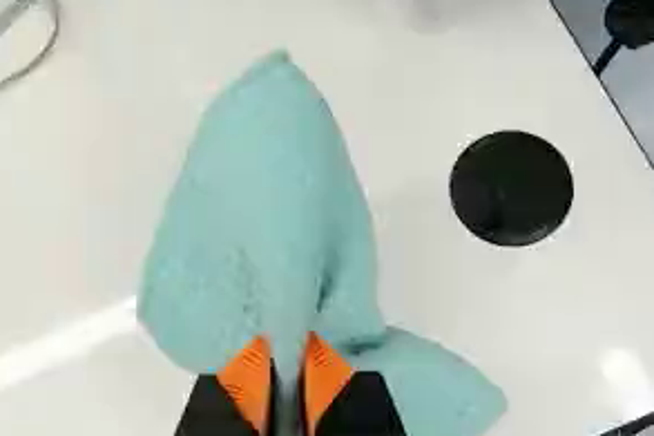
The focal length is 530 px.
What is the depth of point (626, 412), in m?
0.369
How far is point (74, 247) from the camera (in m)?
0.443
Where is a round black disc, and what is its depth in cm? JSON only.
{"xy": [512, 184], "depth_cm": 40.0}
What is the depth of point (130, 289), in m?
0.431
